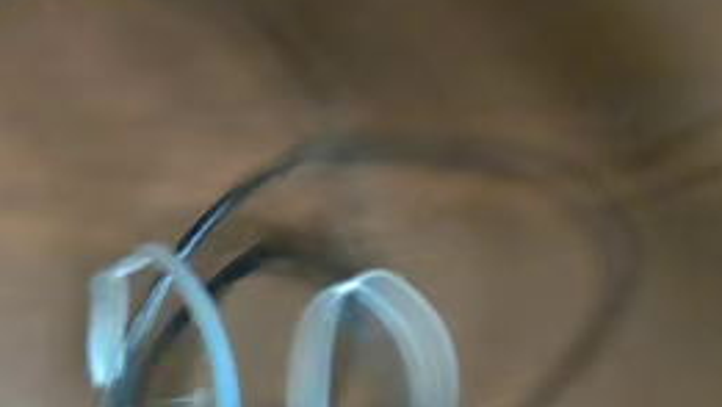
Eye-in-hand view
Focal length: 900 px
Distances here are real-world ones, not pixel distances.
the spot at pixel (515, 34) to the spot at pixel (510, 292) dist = 10.8 cm
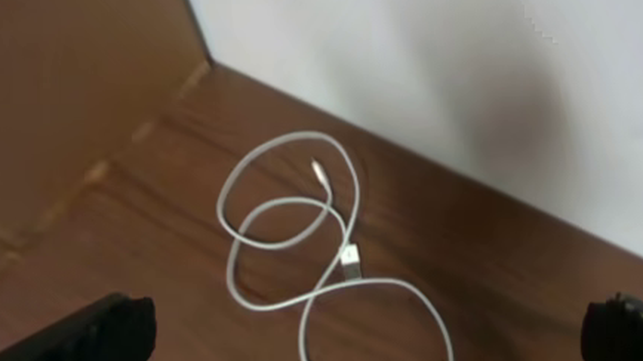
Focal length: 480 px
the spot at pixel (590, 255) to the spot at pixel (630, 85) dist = 15.9 cm
